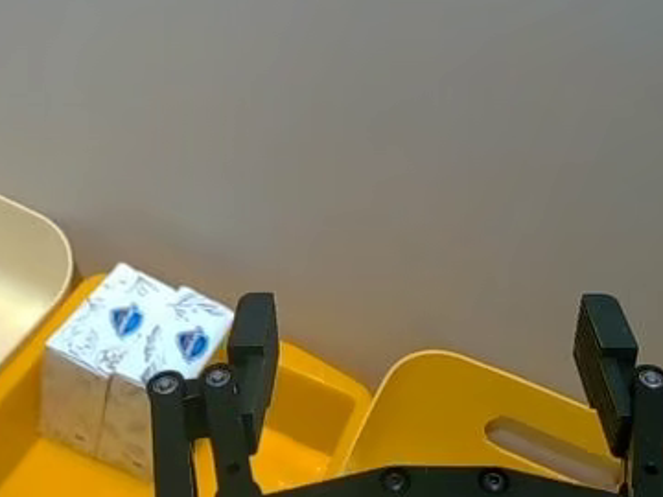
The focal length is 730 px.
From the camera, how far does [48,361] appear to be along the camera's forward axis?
36.8 centimetres

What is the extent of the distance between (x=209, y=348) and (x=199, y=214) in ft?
0.232

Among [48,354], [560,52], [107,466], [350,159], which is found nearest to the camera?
[560,52]

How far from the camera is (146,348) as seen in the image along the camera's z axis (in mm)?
366

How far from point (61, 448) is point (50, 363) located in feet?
0.285

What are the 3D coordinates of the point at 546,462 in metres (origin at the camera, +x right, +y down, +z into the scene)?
(0.120, 0.120, 0.410)

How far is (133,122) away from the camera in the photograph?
36.5cm

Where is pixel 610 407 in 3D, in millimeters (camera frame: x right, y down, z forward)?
(56, 32, 146)

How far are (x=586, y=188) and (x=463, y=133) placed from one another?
0.055m

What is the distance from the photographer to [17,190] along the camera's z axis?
0.443 meters

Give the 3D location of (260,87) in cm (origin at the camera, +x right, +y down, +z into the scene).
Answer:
(-3.1, -7.1, 31.8)

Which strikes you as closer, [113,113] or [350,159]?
[350,159]

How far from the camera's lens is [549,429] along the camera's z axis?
384mm

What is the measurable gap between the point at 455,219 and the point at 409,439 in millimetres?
158

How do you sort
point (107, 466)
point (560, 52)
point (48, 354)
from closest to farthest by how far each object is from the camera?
point (560, 52) < point (48, 354) < point (107, 466)

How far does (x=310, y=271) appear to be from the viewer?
386mm

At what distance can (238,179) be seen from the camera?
0.362 meters

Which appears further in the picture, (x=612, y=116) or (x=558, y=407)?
(x=558, y=407)

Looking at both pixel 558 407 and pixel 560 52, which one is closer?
pixel 560 52

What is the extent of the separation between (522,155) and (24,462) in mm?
320

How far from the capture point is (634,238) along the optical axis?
0.292 meters

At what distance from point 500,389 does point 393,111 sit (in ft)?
0.542

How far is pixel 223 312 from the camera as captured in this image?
0.390 meters
